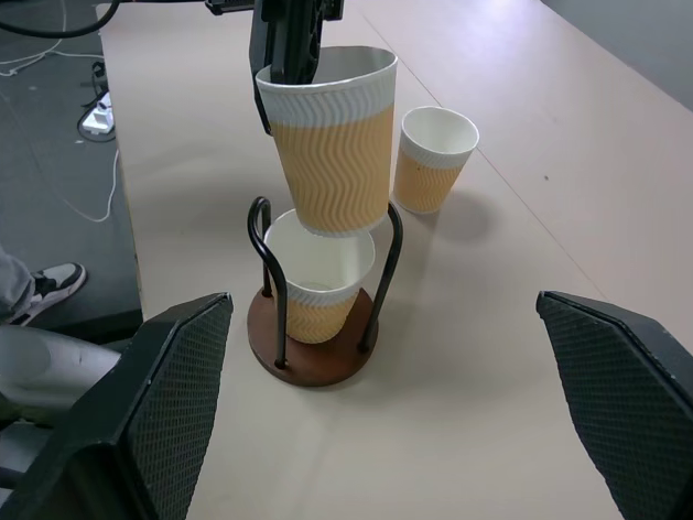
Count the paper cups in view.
Three cups
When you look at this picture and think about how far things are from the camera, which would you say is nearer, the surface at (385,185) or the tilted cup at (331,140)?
The tilted cup at (331,140).
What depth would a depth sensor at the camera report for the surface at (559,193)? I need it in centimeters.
48.9 centimetres.
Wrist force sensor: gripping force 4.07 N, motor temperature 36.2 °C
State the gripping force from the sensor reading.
4.07 N
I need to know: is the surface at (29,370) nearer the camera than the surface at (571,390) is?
No.
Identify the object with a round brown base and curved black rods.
It is a cup holder with a paper cup in it.
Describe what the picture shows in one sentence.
A robot gripper holds a paper cup above another cup in a holder with a round brown base, with a third cup standing nearby on a pale table.
